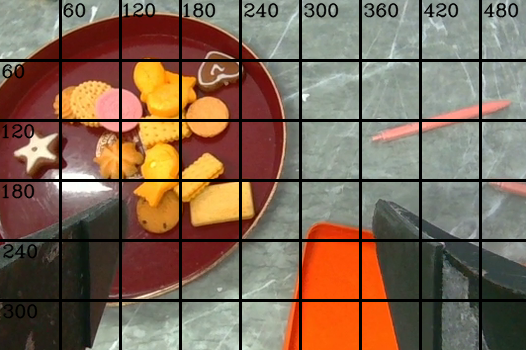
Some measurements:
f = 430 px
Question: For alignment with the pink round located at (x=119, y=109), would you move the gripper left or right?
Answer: Left, as far as I can tell.

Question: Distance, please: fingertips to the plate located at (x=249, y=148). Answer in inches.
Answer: Approximately 10.4 inches.

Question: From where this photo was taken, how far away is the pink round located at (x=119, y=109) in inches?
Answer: Looks like 16.5 inches.

